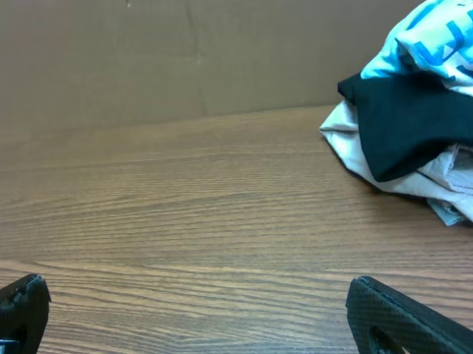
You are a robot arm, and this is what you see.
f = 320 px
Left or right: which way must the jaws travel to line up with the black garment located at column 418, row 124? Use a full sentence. The black garment located at column 418, row 124 lies to the gripper's right.
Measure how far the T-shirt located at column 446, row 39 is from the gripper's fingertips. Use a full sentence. Measured from the fingertips, the T-shirt located at column 446, row 39 is 32.9 centimeters away.
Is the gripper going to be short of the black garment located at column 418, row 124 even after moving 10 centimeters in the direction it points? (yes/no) yes
